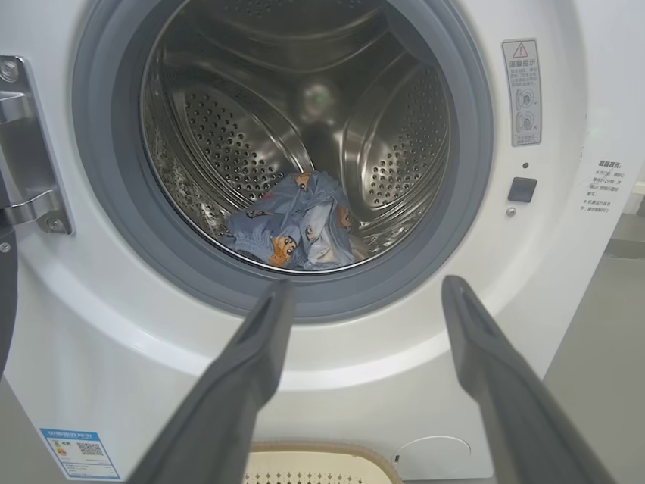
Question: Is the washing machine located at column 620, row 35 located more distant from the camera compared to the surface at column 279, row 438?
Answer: no

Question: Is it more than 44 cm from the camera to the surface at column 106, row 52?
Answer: no

